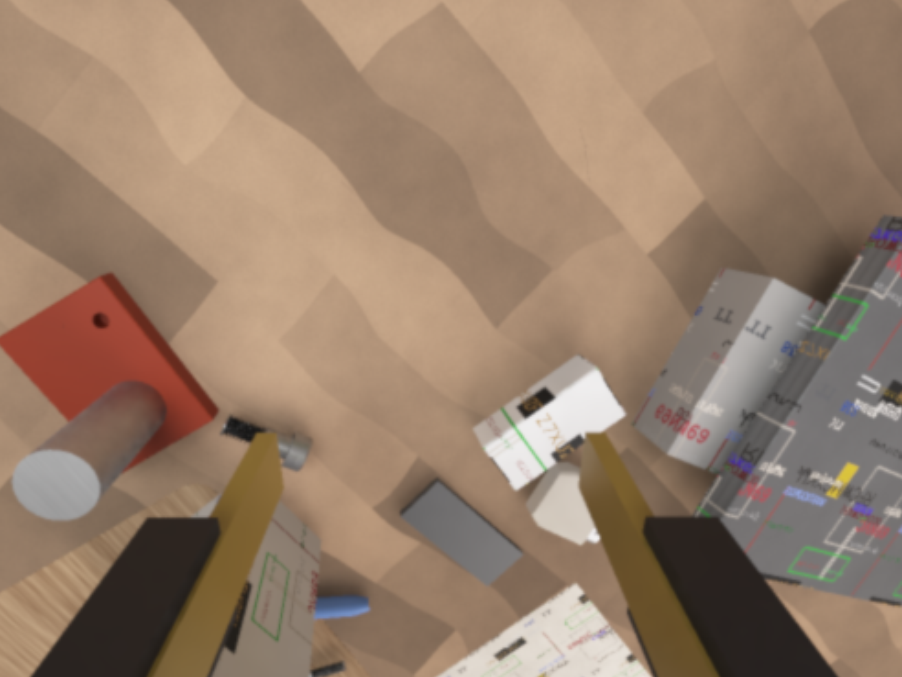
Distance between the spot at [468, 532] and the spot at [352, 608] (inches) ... 2.5 inches
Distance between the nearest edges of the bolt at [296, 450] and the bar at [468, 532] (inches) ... 2.0 inches
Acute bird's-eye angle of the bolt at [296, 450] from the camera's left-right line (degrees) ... 28°
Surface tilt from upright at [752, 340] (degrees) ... 90°
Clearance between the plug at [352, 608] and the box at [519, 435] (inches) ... 3.5 inches
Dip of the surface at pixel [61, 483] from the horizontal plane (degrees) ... 0°
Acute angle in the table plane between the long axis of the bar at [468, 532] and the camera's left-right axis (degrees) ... 47°
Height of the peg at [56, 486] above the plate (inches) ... 2.2 inches
